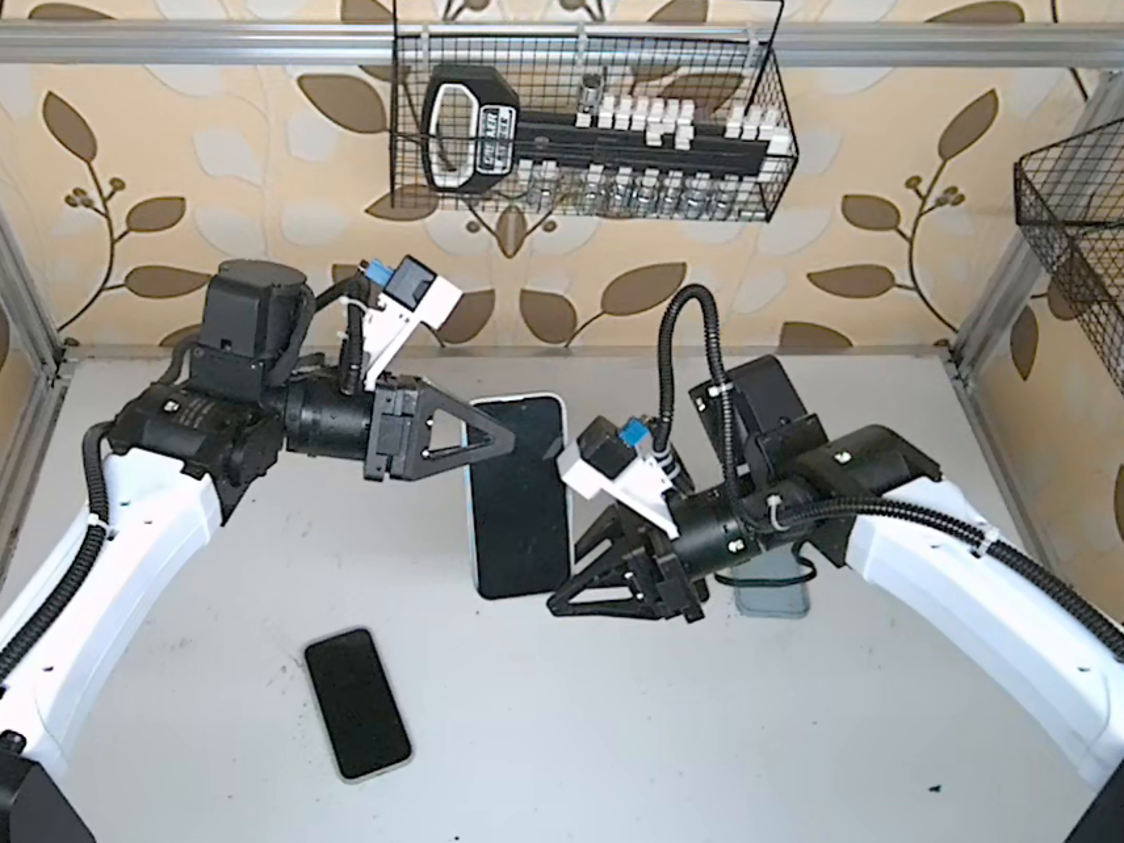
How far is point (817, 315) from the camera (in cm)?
120.8
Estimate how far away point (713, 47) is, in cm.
92.0
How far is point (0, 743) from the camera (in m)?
0.433
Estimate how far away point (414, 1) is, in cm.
91.1
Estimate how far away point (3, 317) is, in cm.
119.0
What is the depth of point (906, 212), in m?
1.103
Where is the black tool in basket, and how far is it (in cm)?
(477, 131), 84.7 cm
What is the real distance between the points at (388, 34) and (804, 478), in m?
0.590
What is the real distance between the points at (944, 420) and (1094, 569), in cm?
22.9
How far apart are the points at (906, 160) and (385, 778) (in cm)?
84.1
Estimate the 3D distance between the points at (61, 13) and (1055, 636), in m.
0.967
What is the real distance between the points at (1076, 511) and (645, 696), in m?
0.545
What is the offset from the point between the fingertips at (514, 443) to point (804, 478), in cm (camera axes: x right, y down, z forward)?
16.8, 2.2, -8.7
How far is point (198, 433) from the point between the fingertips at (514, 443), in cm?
21.8
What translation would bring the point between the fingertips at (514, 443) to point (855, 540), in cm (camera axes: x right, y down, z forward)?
19.3, 5.8, -10.1
